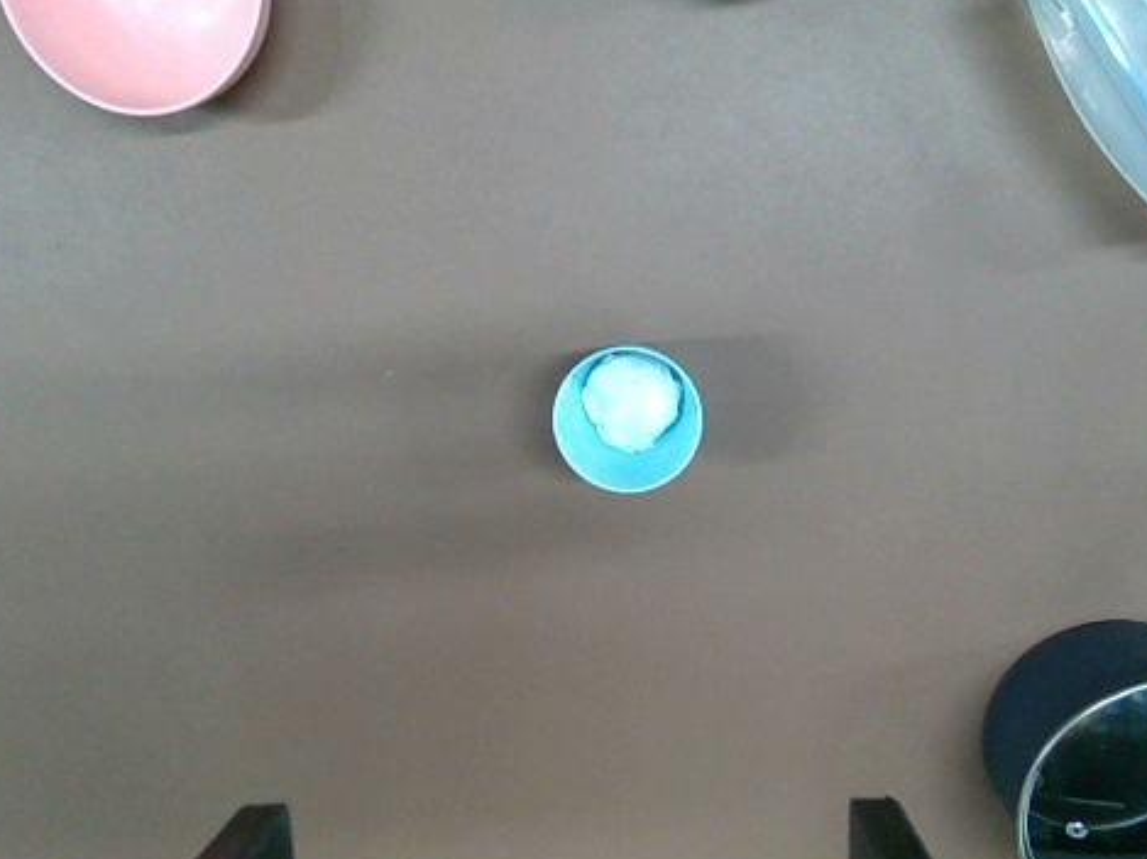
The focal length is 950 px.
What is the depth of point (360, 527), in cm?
59.6
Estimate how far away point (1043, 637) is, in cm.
59.8
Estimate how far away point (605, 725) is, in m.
0.629
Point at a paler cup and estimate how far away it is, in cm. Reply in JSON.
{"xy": [629, 417], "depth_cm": 54.6}
